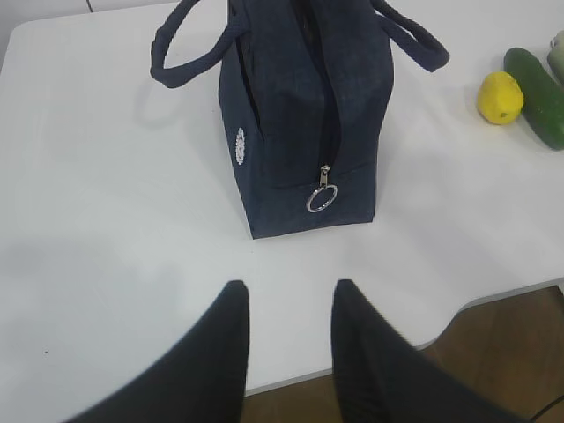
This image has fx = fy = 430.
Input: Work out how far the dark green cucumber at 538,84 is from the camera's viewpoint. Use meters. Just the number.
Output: 0.487
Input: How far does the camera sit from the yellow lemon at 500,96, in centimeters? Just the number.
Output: 48.3
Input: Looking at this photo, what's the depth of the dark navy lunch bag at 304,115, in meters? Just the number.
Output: 0.305
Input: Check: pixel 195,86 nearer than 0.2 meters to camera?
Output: no
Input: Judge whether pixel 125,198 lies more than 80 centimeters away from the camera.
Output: no
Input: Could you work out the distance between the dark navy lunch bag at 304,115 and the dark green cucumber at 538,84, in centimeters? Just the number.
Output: 33.2
